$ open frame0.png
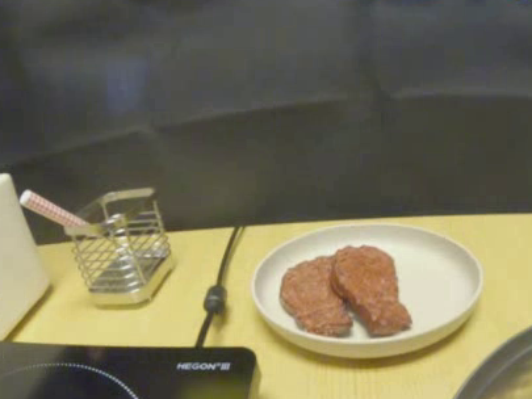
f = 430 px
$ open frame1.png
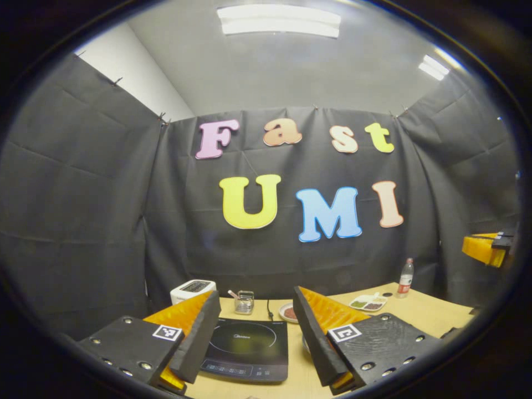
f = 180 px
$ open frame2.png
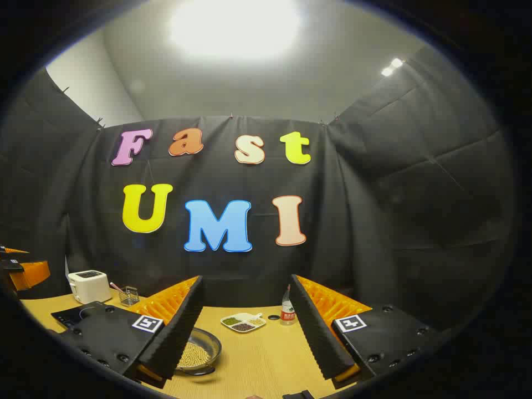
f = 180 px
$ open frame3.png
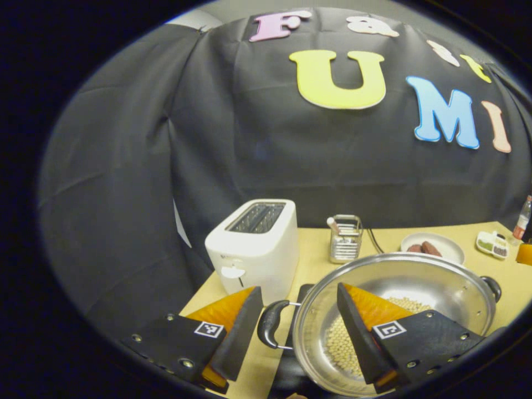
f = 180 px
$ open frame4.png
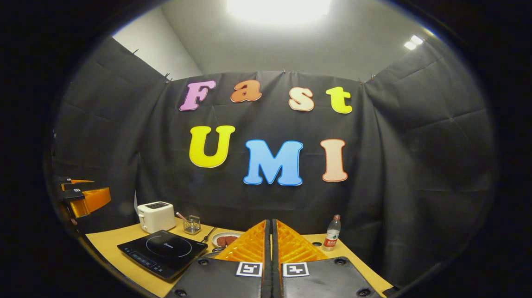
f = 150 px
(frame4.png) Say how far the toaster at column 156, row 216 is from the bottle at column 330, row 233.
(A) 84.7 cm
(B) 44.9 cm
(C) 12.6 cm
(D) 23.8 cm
A
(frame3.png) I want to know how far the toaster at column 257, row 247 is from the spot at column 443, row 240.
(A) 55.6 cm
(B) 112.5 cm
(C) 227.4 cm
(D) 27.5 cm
A
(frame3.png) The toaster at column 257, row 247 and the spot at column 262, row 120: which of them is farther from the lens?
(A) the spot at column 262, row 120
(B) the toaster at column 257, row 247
A
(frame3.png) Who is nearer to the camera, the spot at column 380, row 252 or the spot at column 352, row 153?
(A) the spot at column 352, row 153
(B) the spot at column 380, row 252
B
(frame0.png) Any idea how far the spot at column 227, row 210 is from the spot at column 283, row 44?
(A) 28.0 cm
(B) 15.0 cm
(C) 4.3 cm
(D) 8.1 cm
A
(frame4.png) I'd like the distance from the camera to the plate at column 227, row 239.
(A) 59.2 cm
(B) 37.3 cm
A
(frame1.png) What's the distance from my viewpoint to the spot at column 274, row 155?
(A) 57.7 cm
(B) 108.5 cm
B
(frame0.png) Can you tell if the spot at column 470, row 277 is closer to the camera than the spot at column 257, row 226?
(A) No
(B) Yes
B
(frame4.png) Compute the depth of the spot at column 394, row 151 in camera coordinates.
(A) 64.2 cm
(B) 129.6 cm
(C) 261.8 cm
A
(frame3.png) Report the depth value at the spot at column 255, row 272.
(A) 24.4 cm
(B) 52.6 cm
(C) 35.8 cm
A
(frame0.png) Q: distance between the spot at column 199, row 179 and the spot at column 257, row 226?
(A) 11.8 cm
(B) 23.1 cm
A
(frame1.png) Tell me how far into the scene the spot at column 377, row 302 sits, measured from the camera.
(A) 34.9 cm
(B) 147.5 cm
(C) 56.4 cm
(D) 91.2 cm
C
